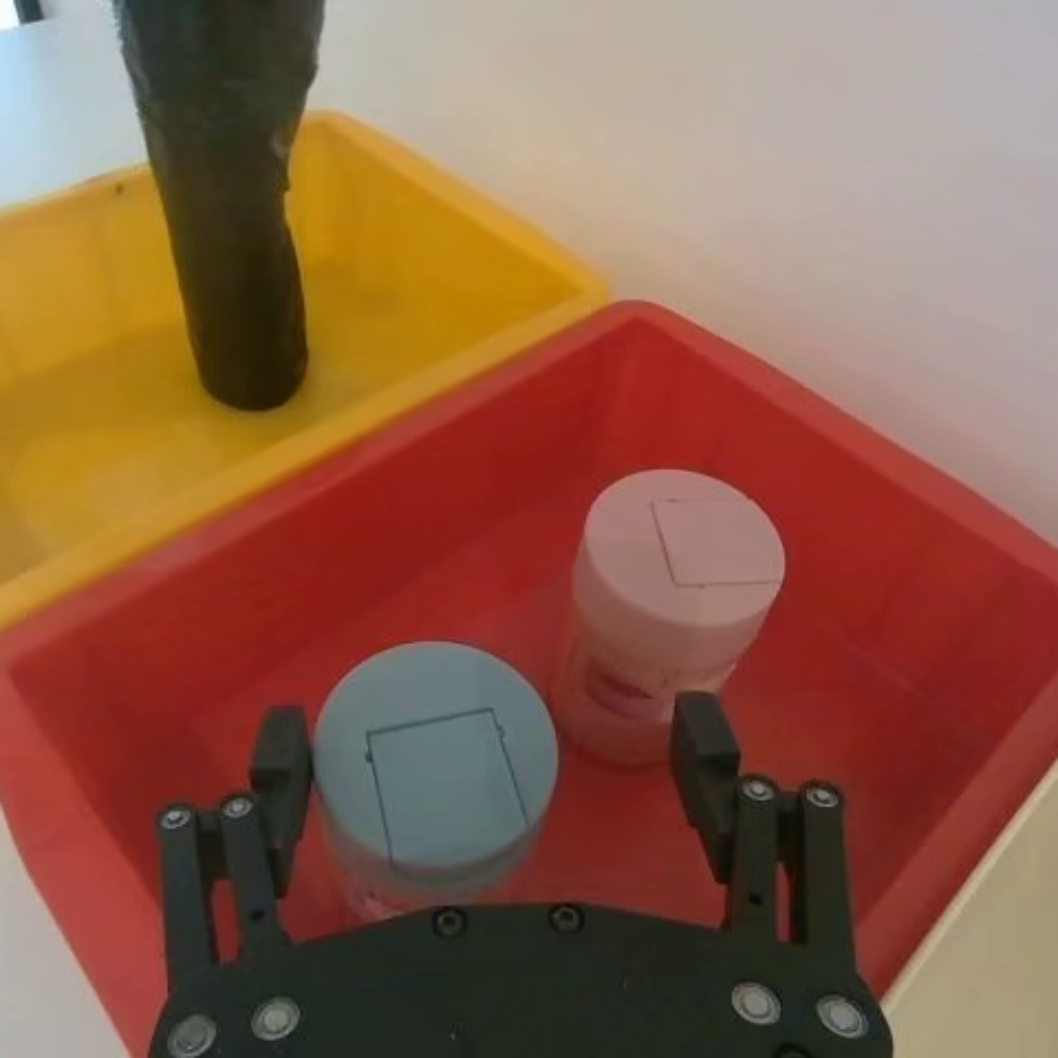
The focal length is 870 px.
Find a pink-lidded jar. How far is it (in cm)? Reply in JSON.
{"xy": [671, 583], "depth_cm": 19.9}
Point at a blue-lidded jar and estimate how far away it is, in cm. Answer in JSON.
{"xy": [435, 763], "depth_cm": 16.5}
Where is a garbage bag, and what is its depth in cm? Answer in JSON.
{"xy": [228, 199], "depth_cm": 27.2}
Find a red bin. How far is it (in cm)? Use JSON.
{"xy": [981, 664], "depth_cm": 24.7}
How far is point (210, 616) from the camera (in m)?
0.23
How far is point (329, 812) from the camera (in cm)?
16.0
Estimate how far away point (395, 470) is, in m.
0.25
